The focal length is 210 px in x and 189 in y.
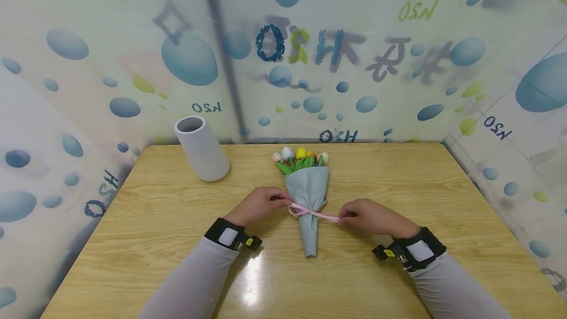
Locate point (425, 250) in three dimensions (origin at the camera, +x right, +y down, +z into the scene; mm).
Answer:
(233, 172, 355)

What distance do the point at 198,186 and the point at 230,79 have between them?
331mm

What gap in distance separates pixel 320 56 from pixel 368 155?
36.0 cm

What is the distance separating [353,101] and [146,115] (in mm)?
593

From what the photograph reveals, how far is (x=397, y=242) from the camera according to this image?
398 mm

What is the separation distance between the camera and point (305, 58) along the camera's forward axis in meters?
0.51

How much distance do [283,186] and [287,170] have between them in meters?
0.05

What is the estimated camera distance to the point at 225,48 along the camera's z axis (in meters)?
0.46

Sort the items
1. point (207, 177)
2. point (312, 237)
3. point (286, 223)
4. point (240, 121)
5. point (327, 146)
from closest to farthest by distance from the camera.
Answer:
point (312, 237) → point (286, 223) → point (207, 177) → point (240, 121) → point (327, 146)

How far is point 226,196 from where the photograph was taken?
56.6cm

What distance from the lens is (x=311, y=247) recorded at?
45.6cm

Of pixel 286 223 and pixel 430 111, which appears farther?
pixel 430 111

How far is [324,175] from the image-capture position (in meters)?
0.56

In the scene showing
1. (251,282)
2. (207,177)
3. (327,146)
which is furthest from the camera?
(251,282)

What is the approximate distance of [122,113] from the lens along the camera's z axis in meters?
0.58

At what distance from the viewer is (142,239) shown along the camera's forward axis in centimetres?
48.2

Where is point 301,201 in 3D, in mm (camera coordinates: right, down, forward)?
(32, 116, 512)

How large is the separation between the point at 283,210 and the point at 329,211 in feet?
0.38

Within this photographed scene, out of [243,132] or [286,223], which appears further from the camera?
[243,132]

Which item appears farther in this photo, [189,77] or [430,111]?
[430,111]

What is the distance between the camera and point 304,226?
1.581 feet

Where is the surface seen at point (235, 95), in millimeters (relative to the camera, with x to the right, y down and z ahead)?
(-141, -189, 565)

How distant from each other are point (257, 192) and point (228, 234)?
0.11 metres
